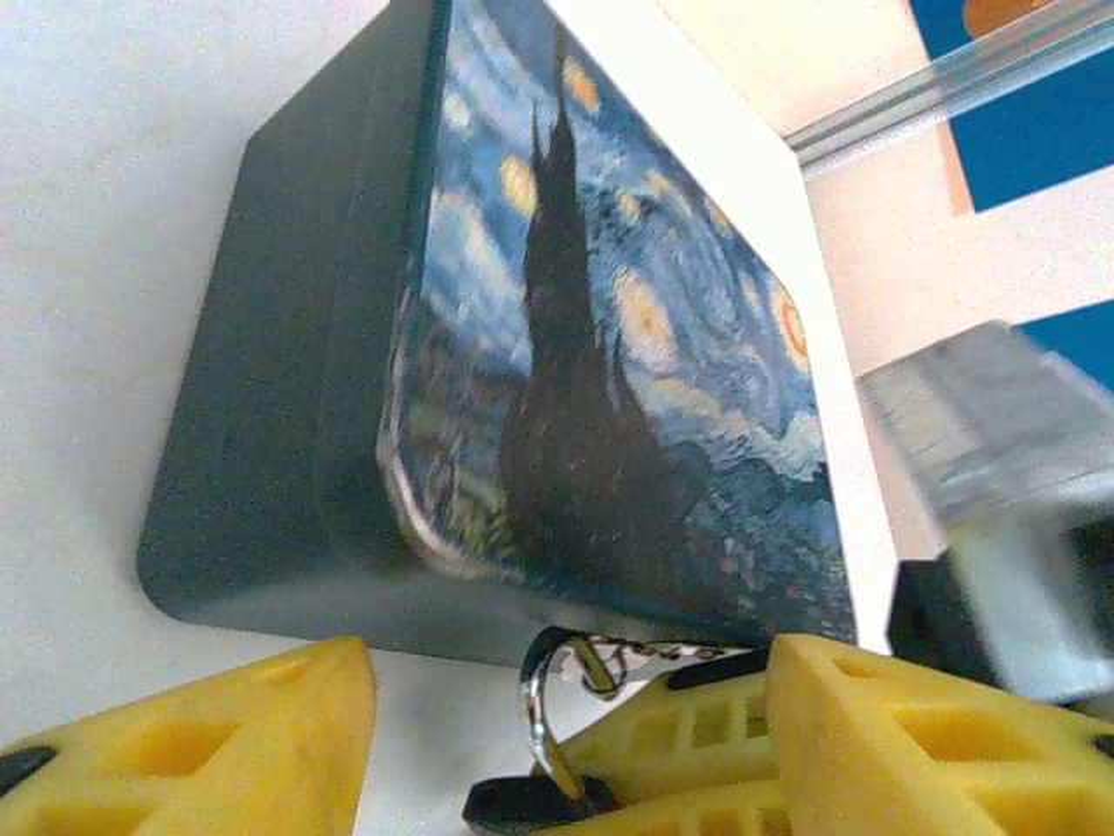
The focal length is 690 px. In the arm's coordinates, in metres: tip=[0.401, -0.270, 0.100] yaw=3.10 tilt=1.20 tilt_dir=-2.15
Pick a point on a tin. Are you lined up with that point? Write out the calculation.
Tin: at (573, 350)
Where the gripper would land, going straight down: (548, 670)
Error right in the picture ≈ 0.004 m
Error up in the picture ≈ 0.053 m
Picture right, in the arm's axes = (cos(yaw), sin(yaw)) = (cos(3.10), sin(3.10)) = (-0.999, 0.042)
Picture up, in the arm's axes = (-sin(yaw), cos(yaw)) = (-0.042, -0.999)
Move = error right × picture right + error up × picture up = 0.004 × (-0.999, 0.042) + 0.053 × (-0.042, -0.999) = (-0.006, -0.053) m
Target = tip + move = (0.401, -0.270) + (-0.006, -0.053) = (0.395, -0.323) m
Distance to move = √((-0.006)² + (-0.053)²) = 0.053 m
Lined up (within 0.02 m)? 0.053 ≥ 0.02, so no
